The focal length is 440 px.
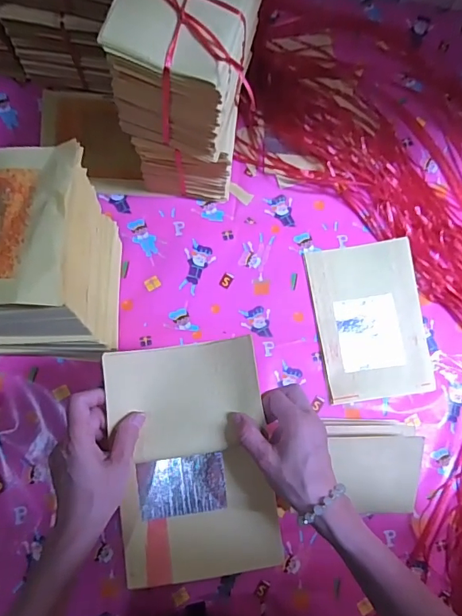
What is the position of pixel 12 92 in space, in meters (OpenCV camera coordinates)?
(-0.325, -0.319, 0.705)

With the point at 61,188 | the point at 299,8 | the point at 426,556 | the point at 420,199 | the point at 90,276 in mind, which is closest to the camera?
the point at 61,188

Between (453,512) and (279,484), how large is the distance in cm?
35.6

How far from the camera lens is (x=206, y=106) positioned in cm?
48.0

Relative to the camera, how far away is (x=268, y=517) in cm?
43.8

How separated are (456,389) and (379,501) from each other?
0.736 ft

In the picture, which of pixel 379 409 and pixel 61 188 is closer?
pixel 61 188

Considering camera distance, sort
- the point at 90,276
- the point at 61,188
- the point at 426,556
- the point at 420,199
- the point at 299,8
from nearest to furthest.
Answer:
1. the point at 61,188
2. the point at 90,276
3. the point at 426,556
4. the point at 420,199
5. the point at 299,8

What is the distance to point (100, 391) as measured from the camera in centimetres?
43.1

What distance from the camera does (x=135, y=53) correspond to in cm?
44.7

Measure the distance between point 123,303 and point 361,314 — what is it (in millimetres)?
351

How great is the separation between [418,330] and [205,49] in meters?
0.459

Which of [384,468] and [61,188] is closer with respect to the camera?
[61,188]

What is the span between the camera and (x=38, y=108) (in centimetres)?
70.4

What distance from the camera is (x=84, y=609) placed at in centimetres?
53.7

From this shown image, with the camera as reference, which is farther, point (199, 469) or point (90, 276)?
point (90, 276)

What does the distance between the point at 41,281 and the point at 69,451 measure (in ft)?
0.499

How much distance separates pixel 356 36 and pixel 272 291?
0.455m

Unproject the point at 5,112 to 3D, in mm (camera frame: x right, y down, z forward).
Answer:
(-333, -285, 695)

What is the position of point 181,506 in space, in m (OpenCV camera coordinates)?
(-0.051, 0.202, 0.436)

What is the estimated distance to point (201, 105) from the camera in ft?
1.579

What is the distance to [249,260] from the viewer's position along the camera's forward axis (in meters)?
0.673

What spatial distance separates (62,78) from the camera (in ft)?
2.304
